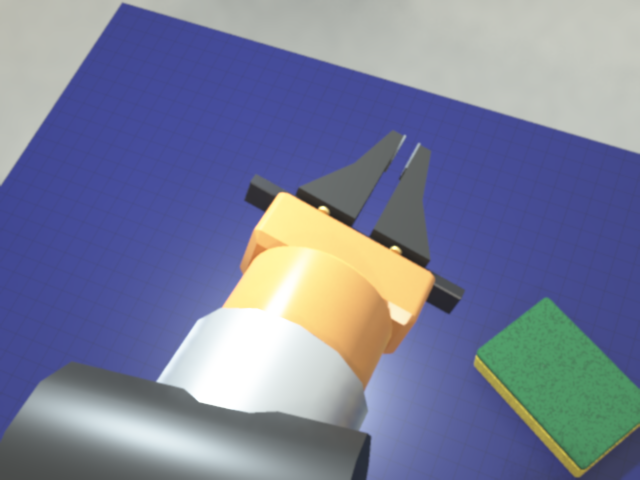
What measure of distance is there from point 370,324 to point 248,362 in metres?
0.056

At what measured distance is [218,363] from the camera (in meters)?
0.301

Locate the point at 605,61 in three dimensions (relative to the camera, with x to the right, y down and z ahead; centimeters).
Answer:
(49.5, -31.0, 157.5)

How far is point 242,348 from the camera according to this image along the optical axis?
0.999 feet

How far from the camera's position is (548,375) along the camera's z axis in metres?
0.580

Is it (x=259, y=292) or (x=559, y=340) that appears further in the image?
(x=559, y=340)

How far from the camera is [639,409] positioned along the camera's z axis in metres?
0.566

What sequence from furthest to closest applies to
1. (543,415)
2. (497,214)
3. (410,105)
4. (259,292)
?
(410,105) > (497,214) > (543,415) > (259,292)

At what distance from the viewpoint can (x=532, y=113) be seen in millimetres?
1533

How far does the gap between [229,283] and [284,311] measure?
1.097 ft

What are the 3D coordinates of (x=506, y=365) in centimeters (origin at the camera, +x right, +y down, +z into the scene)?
(12.0, 8.1, 58.4)

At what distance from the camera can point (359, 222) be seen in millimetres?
669

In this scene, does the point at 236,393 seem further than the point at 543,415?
No

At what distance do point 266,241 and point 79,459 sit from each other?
12.4cm

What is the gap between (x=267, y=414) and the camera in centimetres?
28.9

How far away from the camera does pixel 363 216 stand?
671mm

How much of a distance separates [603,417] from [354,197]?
27.1cm

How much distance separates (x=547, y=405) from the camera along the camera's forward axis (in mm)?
571

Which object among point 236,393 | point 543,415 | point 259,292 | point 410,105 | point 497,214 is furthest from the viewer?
point 410,105

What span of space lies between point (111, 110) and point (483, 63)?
3.255ft

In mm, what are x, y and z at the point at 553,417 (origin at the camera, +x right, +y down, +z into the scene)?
(146, 111, 567)

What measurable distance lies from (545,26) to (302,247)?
1393mm
